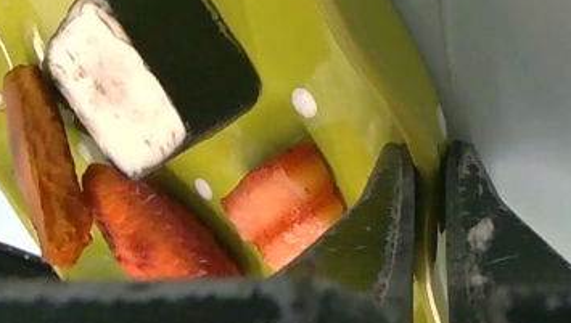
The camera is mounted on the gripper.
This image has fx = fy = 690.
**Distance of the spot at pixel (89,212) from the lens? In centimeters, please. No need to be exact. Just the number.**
23

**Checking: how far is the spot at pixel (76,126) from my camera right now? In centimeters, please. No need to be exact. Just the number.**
23

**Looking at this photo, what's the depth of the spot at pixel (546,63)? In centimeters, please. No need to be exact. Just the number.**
12

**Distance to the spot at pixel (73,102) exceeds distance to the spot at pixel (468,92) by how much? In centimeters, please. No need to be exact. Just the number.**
5

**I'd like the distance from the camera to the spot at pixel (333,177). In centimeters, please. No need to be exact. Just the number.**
17

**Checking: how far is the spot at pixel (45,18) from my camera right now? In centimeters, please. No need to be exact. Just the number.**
23

